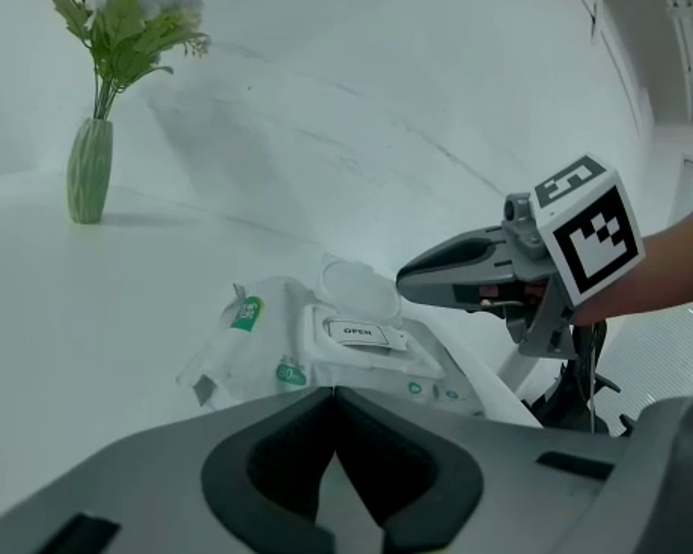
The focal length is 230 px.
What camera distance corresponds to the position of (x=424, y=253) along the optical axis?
0.229 m

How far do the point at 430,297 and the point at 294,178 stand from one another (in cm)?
39.6

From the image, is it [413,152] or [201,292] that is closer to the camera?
[201,292]

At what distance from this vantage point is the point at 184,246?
268 mm

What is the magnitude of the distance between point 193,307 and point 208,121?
41.0cm

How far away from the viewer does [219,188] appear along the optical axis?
423 millimetres

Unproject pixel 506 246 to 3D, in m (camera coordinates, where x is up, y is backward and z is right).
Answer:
(0.027, -0.175, 0.139)

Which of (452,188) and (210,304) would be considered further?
(452,188)

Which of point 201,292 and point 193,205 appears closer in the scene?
point 201,292

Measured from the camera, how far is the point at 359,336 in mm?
141

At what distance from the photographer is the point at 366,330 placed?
0.481ft

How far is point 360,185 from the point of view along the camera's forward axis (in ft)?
1.665

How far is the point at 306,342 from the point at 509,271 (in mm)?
156

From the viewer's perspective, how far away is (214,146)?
0.385 meters

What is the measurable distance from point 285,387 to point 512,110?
2.859 feet

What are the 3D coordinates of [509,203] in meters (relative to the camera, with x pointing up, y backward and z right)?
(0.065, -0.174, 0.145)

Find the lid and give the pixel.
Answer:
[356, 288]

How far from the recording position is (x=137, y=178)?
1.174 feet
